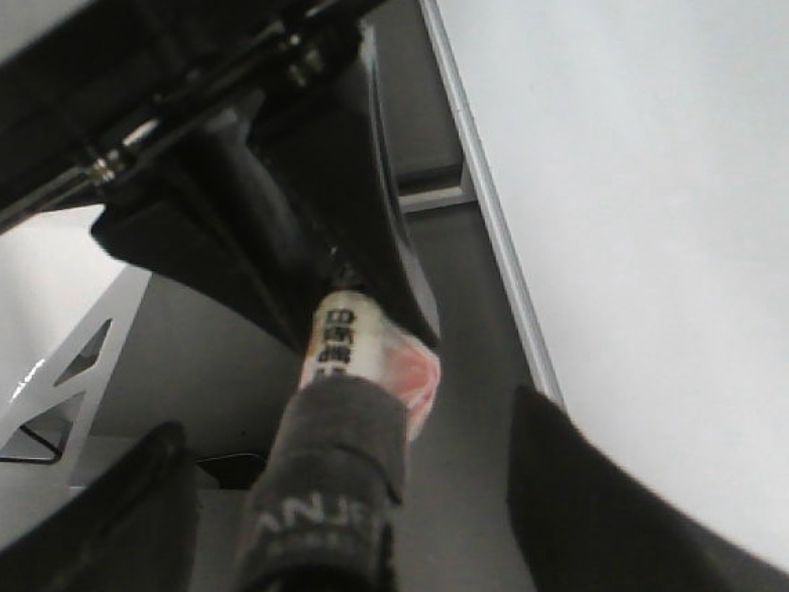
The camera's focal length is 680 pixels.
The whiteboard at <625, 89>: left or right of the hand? That's right.
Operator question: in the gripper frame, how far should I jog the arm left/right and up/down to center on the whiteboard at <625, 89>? It's 15.6 cm to the right and 3.6 cm up in the gripper's frame.
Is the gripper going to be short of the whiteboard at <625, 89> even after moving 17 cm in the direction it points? Yes.
